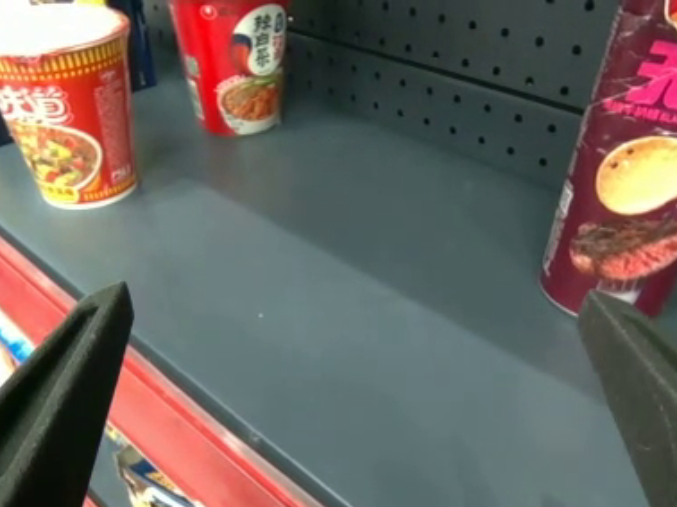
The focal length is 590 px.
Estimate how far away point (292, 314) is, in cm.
31.1
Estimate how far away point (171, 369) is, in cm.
28.0
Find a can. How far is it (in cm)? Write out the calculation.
Location: (231, 29)
Edges: (185, 68), (282, 68)
Span in the image = 282 − 185 = 97 px
True span ≈ 7.2 cm
Depth = focal length × true span ÷ span in the image = 590 × 7.2 ÷ 97 = 43.8 cm
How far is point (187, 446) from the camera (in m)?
0.266
